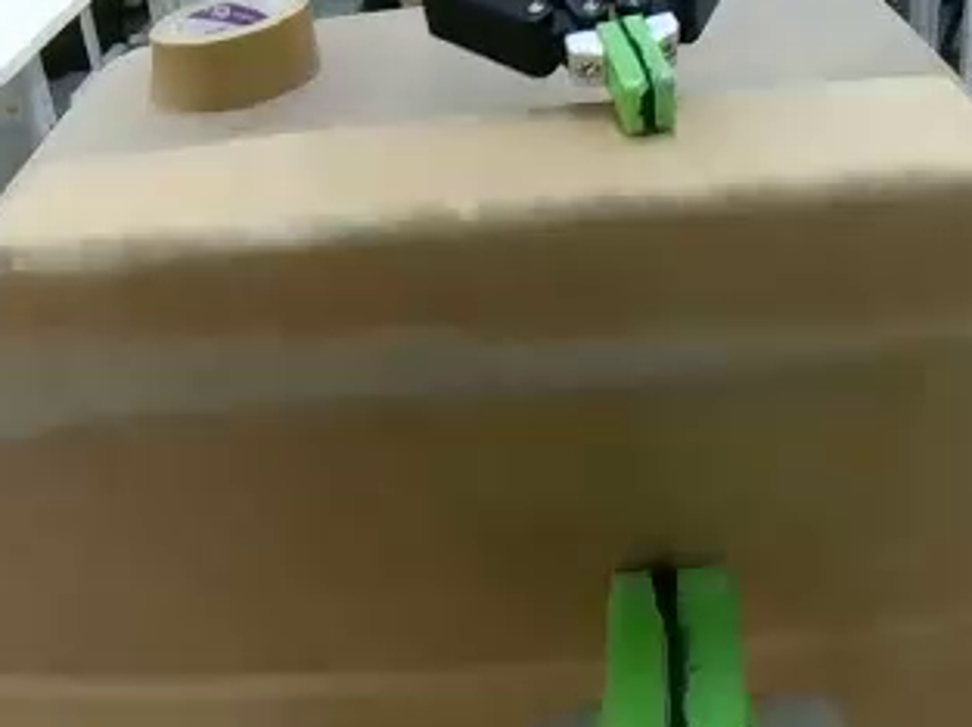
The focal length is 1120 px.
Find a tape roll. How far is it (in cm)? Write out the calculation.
Pixel: (231, 51)
Opposite edges: (153, 67), (315, 35)
Apparent size = sqrt((315 - 153)**2 + (67 - 35)**2) = 165 px
True size ~ 11.1 cm
Distance from the camera = focal length * true size / apparent size = 1120 * 11.1 / 165 = 75.3 cm
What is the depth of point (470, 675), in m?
0.17
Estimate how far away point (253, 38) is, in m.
0.70
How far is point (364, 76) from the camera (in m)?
0.74
